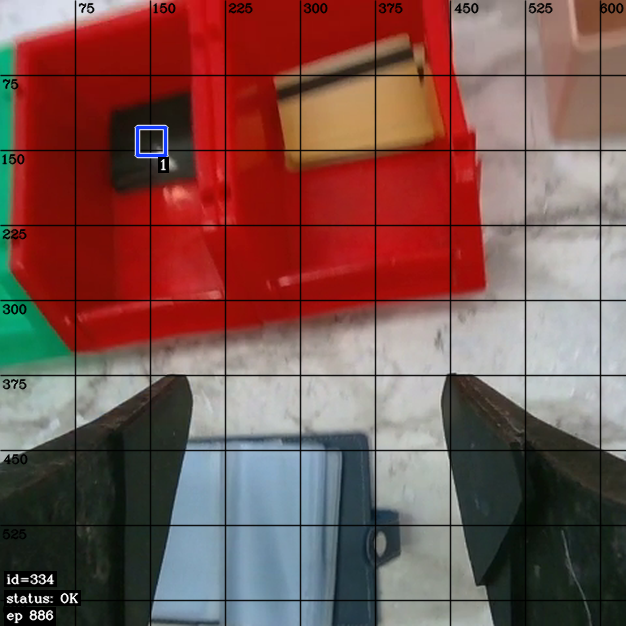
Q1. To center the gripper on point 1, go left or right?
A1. Left.

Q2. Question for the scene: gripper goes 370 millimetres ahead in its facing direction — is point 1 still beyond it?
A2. Nope.

